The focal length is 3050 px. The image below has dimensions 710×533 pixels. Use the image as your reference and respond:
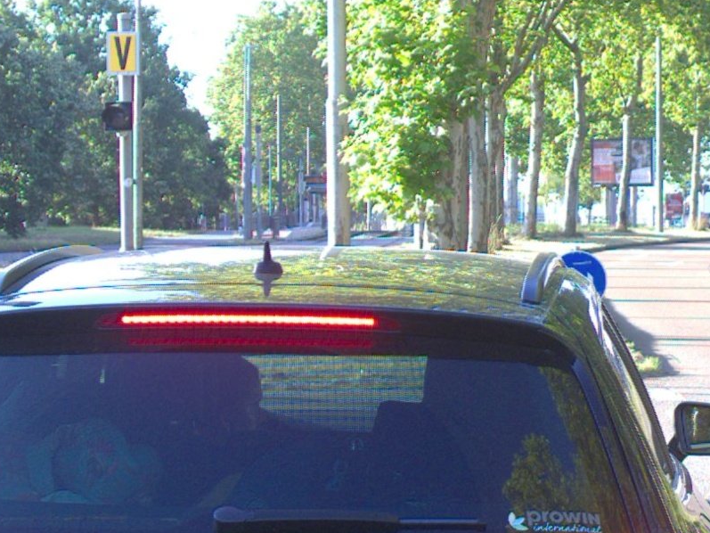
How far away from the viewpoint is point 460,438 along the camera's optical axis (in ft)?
16.0

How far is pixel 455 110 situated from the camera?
133ft

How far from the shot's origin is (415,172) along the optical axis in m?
40.5

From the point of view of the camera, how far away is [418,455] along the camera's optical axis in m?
4.83

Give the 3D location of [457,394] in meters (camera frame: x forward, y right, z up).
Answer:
(5.01, 0.17, -0.21)

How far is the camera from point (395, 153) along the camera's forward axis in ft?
134

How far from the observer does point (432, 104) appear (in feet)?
135

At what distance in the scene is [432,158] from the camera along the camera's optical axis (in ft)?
134

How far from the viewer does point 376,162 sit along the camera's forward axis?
40918 millimetres

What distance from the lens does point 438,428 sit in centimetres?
487
